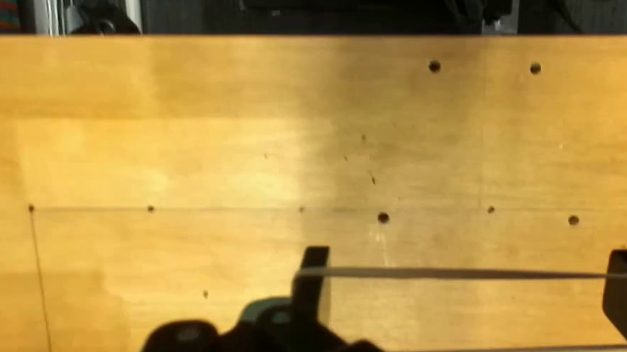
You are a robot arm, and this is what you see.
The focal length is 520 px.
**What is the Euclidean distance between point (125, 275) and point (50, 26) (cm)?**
Roughly 112.2 centimeters

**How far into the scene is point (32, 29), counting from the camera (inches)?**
Roughly 54.0 inches

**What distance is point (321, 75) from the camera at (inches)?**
Roughly 17.0 inches

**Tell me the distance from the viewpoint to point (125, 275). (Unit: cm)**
Roughly 48.0 centimeters

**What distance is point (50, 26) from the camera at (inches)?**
Roughly 54.5 inches

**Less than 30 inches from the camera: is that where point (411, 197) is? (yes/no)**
Yes

